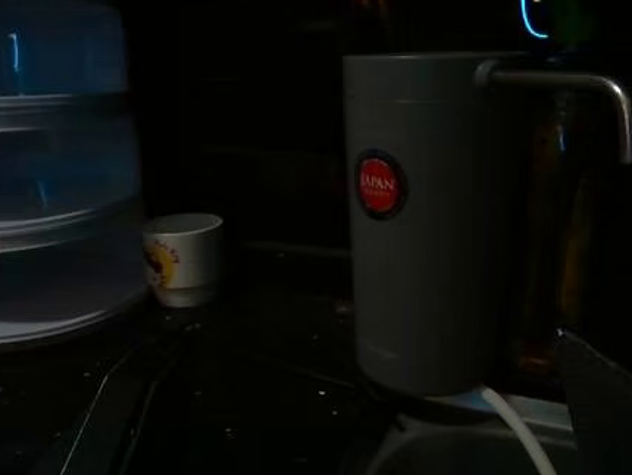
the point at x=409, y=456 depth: 16.9 inches.
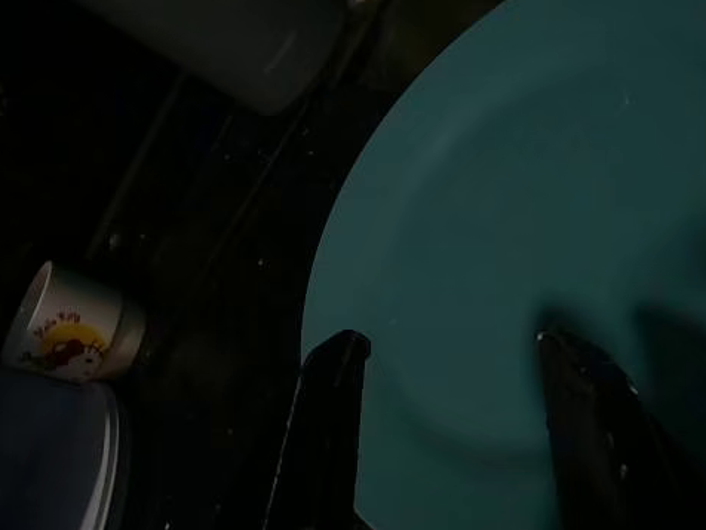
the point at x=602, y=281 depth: 6.6 inches.
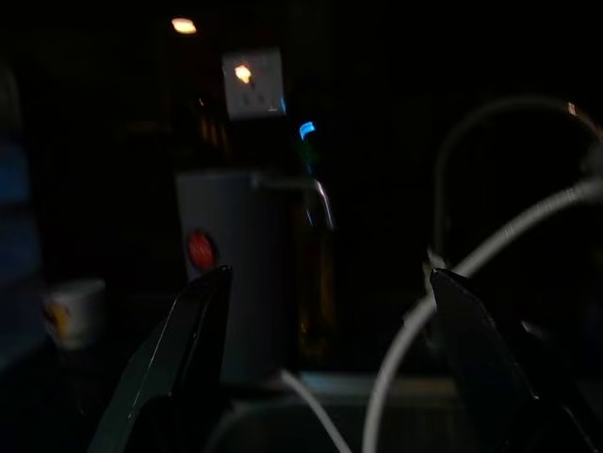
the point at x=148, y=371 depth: 2.7 inches.
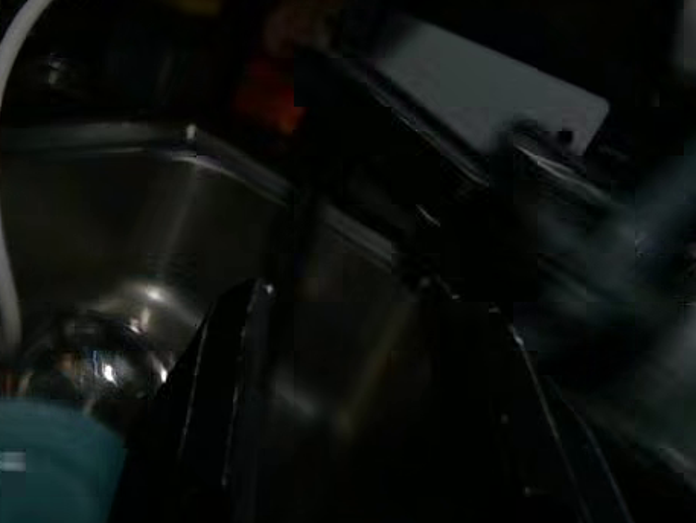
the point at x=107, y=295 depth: 24.0 inches.
